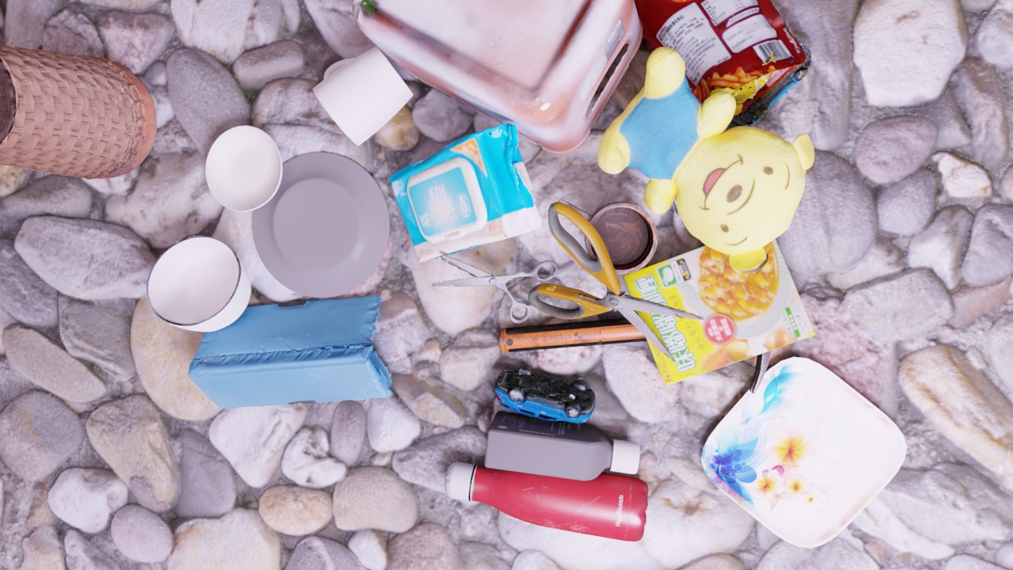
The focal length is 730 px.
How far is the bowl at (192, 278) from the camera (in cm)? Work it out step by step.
Edges: (146, 285), (251, 285)
True span parallel to the image plane ≈ 12.7 cm
Apparent span = 251 - 146 = 105 px
Distance = focal length × true span / apparent span = 730 × 12.7 / 105 = 88.3 cm
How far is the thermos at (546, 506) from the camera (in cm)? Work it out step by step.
Edges: (445, 482), (646, 511)
True span parallel to the image plane ≈ 24.2 cm
Apparent span = √((646 - 445)² + (511 - 482)²) = 203 px
Distance = focal length × true span / apparent span = 730 × 24.2 / 203 = 87.0 cm
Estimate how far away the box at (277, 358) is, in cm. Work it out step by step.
Edges: (188, 374), (382, 360)
True span parallel to the image plane ≈ 24.2 cm
Apparent span = √((382 - 188)² + (374 - 360)²) = 195 px
Distance = focal length × true span / apparent span = 730 × 24.2 / 195 = 90.6 cm
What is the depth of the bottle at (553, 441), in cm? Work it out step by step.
Edges: (487, 438), (639, 459)
True span parallel to the image plane ≈ 17.9 cm
Apparent span = √((639 - 487)² + (459 - 438)²) = 153 px
Distance = focal length × true span / apparent span = 730 × 17.9 / 153 = 85.4 cm
